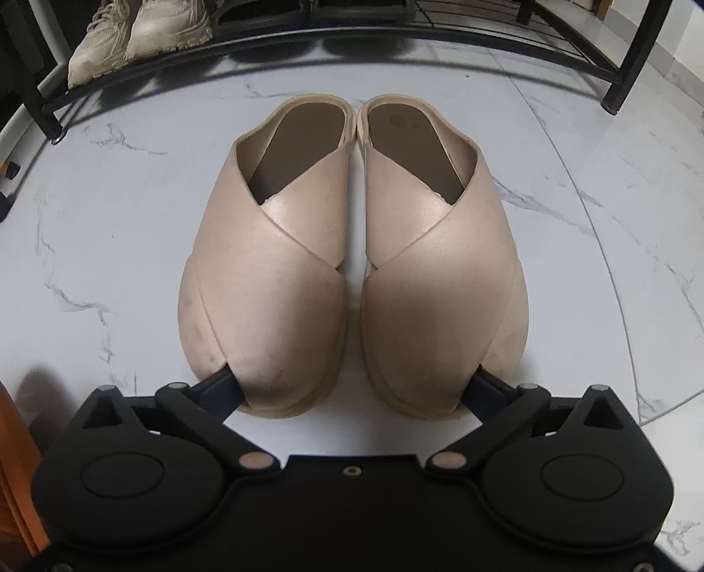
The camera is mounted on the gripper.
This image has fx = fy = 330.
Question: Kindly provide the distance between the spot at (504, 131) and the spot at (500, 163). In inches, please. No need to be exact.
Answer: 2

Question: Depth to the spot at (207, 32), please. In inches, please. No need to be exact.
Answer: 11

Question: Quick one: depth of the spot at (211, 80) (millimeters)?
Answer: 304

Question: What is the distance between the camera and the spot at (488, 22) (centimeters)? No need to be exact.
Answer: 40

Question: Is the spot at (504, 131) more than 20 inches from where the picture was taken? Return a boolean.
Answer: False

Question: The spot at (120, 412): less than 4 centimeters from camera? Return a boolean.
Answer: False

